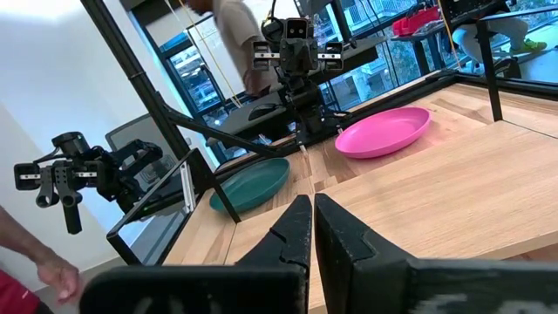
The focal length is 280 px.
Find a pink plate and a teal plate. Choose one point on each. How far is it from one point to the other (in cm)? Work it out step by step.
Pink plate: at (382, 133), depth: about 62.4 cm
Teal plate: at (256, 183), depth: about 67.7 cm
Offset across the image: about 30.4 cm
Depth offset = 67.7 - 62.4 = 5.3 cm
Distance = sqrt(offset across the image^2 + depth offset^2) = sqrt(30.4^2 + 5.3^2) = 30.9 cm
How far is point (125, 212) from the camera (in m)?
0.846
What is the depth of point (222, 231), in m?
0.552
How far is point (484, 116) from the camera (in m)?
0.509
